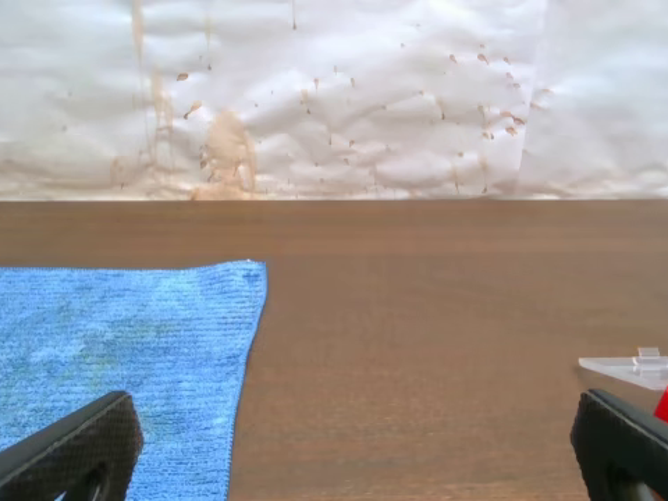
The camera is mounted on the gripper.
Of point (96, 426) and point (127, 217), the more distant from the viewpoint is point (127, 217).
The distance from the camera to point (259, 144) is 23.1 inches.
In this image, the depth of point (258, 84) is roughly 21.9 inches.
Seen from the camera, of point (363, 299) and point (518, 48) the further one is point (518, 48).
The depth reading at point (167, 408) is 12.1 inches.
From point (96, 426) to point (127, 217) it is 21.0 inches.
